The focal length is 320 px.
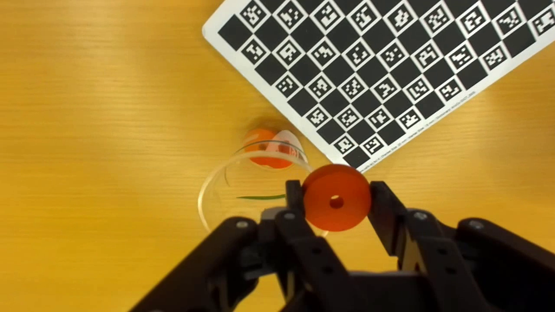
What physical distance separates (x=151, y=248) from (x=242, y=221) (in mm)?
326

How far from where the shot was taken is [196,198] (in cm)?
35.5

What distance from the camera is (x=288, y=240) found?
106 millimetres

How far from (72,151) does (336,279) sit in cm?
33.9

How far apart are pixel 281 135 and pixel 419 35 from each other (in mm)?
138

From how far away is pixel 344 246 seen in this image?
1.252ft

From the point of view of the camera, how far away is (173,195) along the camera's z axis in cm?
35.4

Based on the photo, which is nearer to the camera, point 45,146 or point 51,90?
point 51,90

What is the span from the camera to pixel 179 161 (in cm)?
33.2

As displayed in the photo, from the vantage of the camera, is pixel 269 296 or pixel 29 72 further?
pixel 269 296

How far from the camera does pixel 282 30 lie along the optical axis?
0.249 m

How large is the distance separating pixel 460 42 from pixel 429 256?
0.742 ft

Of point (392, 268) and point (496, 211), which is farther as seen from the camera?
point (392, 268)

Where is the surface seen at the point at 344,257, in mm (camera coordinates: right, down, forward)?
(80, 123, 391)

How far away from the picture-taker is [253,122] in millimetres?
308

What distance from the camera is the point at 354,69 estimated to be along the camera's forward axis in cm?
26.6

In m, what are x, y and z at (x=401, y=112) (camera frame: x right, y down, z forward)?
(0.111, -0.041, 0.288)
